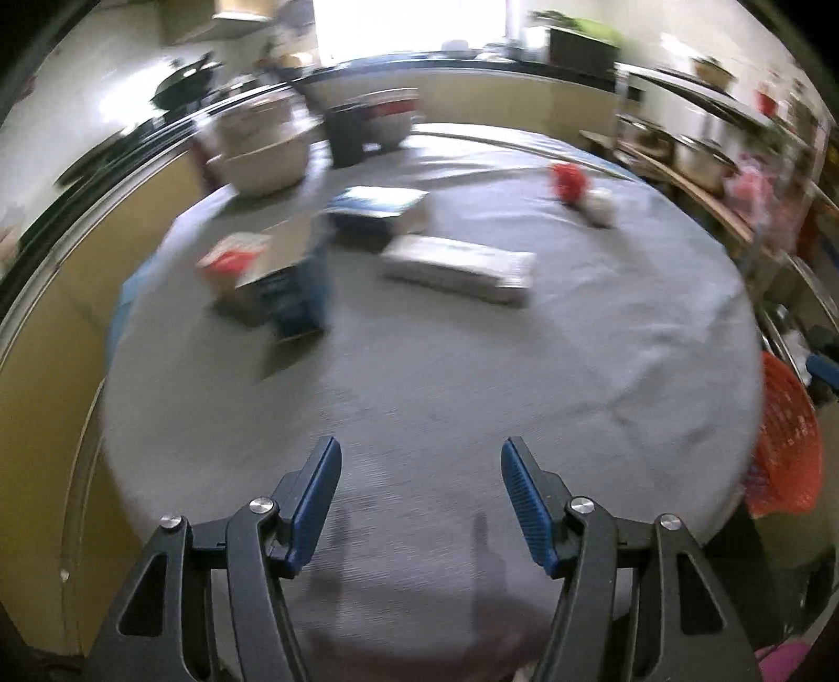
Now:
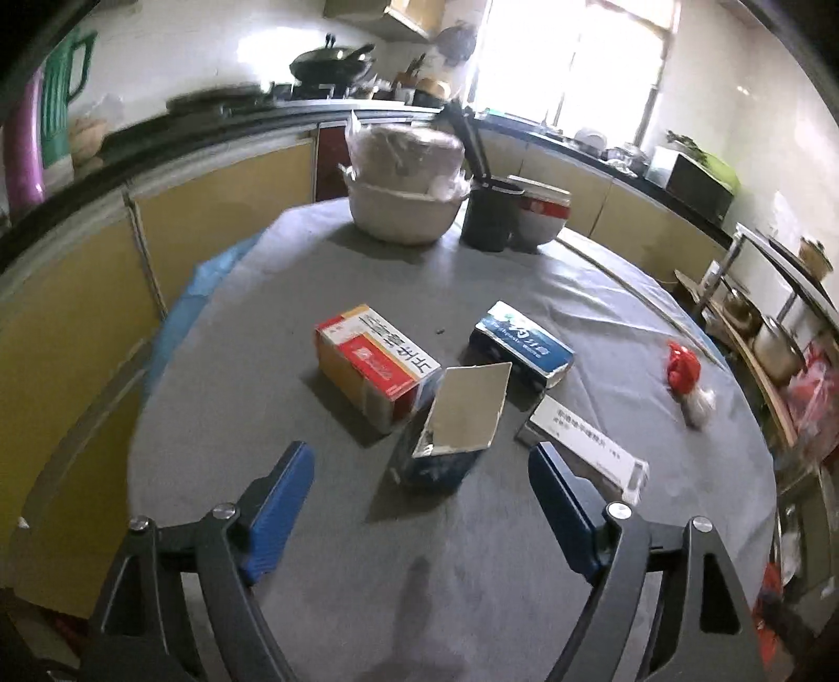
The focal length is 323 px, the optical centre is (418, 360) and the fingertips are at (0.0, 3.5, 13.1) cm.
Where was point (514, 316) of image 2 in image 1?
[366, 191]
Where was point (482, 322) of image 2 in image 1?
[334, 206]
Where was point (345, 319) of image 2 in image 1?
[214, 247]
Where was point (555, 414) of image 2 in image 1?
[414, 243]
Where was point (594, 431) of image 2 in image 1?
[460, 243]
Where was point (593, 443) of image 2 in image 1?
[459, 252]
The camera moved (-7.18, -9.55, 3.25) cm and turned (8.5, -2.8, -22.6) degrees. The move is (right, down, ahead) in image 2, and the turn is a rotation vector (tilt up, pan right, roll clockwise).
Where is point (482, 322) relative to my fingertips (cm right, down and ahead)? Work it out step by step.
Same point in image 1: (334, 206)
Lens distortion: too large to triangulate
Estimated depth ≈ 27.5 cm
Right of the camera ≈ 5.6 cm
Down from the camera ≈ -3.2 cm
From the fingertips = (right, down, depth) − fingertips = (5.6, -3.2, 27.5) − (0.0, 3.5, 13.1) = (5.6, -6.7, 14.4) cm
Would the fingertips close on that exact spot? no
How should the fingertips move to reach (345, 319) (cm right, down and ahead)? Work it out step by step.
Same point in image 1: (214, 247)
Lens distortion: too large to triangulate
Estimated depth ≈ 23.0 cm
Right of the camera = (x − centre x) × depth ÷ focal length = (345 − 418) × 23.0 ÷ 323 = -5.2 cm
Down from the camera = (y − centre y) × depth ÷ focal length = (319 − 360) × 23.0 ÷ 323 = -2.9 cm
From the fingertips = (right, down, depth) − fingertips = (-5.2, -2.9, 23.0) − (0.0, 3.5, 13.1) = (-5.2, -6.4, 9.9) cm
Would the fingertips close on that exact spot? no
